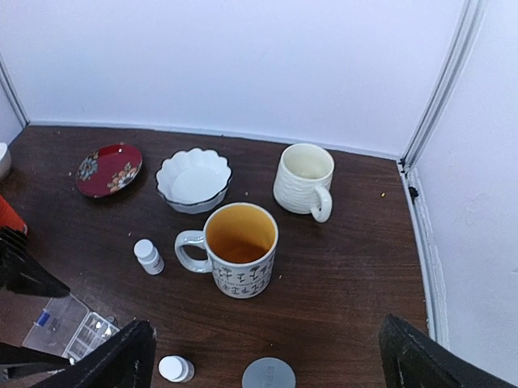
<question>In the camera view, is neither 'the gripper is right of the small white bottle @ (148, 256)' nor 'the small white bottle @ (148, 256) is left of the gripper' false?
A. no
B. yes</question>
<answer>B</answer>
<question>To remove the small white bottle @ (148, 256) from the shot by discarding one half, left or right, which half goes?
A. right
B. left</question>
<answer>B</answer>
